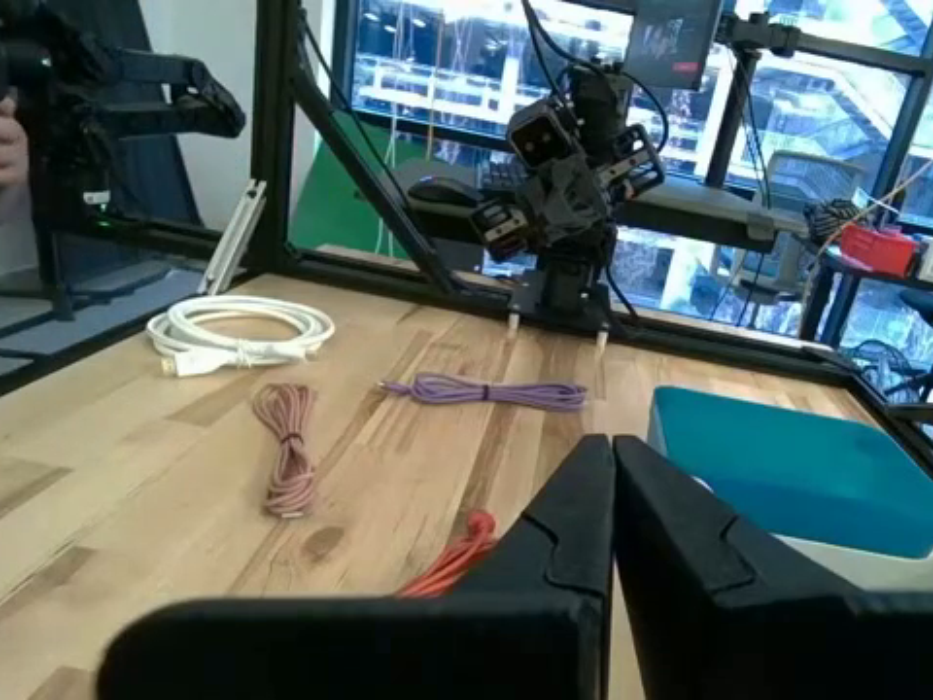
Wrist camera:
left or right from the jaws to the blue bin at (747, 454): Right.
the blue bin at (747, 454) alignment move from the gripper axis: 139 millimeters to the right, 196 millimeters down.
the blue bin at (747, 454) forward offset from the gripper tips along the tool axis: 344 millimeters.
